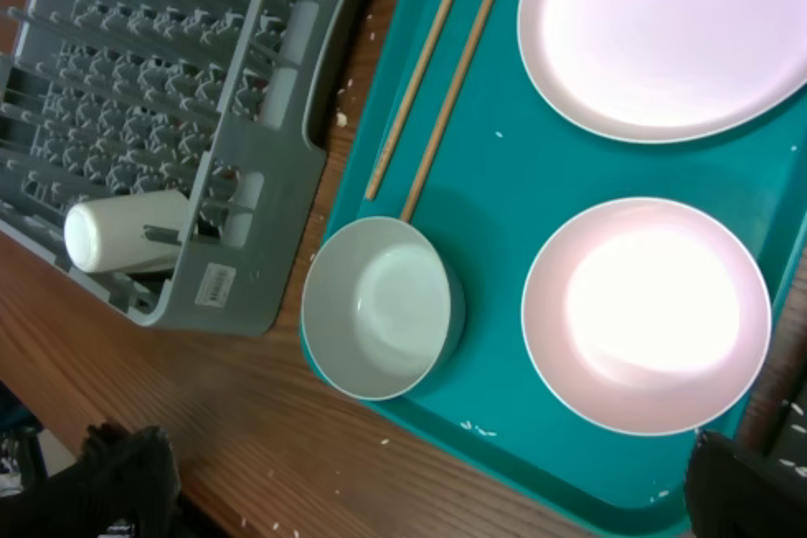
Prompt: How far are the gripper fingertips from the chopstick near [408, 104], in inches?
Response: 13.8 inches

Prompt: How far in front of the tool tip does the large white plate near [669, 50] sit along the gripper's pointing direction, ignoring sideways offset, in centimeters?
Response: 27.1 centimeters

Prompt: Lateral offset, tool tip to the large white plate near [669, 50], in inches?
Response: Right 5.6 inches

